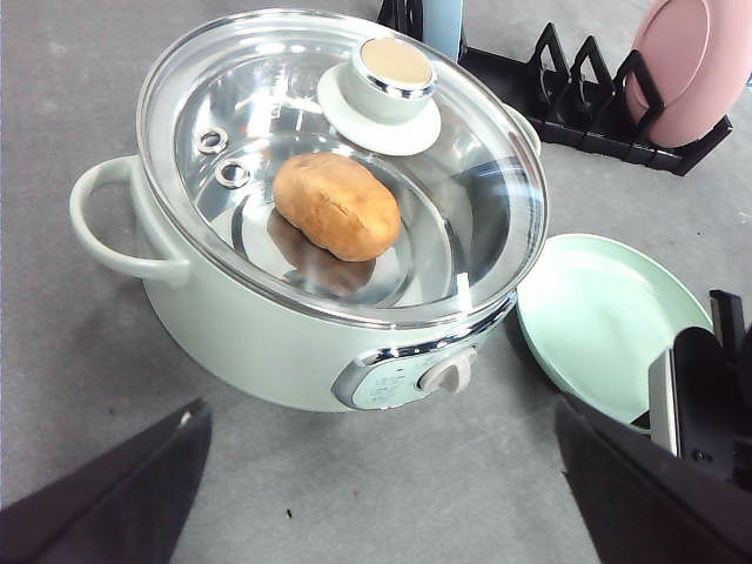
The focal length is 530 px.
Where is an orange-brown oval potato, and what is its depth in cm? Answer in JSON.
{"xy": [330, 196], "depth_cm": 34.4}
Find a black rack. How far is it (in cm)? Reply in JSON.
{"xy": [576, 112], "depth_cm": 63.4}
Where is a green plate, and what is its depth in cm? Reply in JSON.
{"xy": [602, 308], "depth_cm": 51.1}
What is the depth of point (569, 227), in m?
0.56
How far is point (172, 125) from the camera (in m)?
0.29
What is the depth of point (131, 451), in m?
0.10
